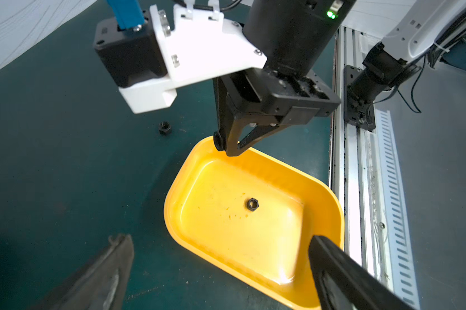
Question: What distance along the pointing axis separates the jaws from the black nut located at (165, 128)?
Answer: 283 mm.

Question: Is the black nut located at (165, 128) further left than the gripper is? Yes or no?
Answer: Yes.

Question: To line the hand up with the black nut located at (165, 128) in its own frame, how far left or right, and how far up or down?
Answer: Left by 111 mm and down by 63 mm.

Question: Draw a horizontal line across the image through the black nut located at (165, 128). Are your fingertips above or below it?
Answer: Below.

